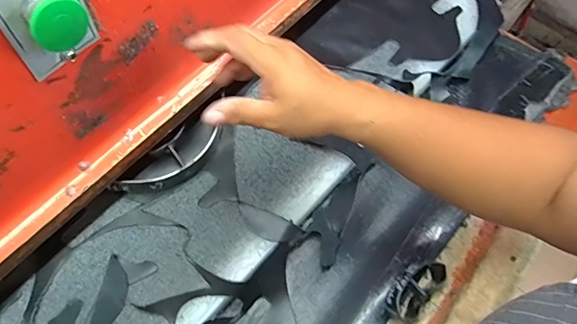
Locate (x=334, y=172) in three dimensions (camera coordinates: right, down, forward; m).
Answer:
(0.056, 0.013, 0.519)

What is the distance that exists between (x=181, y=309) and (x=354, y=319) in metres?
0.189

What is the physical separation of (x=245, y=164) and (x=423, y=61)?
298 millimetres

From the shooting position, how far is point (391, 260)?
50.3 centimetres

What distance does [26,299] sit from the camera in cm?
42.4

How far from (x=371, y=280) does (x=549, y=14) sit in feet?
6.443

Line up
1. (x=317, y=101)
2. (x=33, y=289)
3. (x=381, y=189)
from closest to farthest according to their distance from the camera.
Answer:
1. (x=317, y=101)
2. (x=33, y=289)
3. (x=381, y=189)

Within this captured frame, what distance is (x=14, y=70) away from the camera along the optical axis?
296mm

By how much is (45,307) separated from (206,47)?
0.317 m

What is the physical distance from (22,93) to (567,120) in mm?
638

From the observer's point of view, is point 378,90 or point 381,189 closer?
point 378,90

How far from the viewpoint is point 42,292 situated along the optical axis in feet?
1.403

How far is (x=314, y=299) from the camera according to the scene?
1.583 ft

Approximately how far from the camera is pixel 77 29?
0.291 meters

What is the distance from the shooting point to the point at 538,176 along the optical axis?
354mm

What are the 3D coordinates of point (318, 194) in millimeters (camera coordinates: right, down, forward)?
(36, 40, 505)

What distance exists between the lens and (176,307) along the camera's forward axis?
436 millimetres

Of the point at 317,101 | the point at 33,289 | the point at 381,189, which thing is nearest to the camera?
the point at 317,101

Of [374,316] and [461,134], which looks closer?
[461,134]

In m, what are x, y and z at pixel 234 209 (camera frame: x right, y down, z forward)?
(-0.064, 0.056, 0.490)

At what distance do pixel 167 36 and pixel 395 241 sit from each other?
34.8cm

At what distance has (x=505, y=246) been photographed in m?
0.486

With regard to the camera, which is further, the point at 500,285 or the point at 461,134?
the point at 500,285
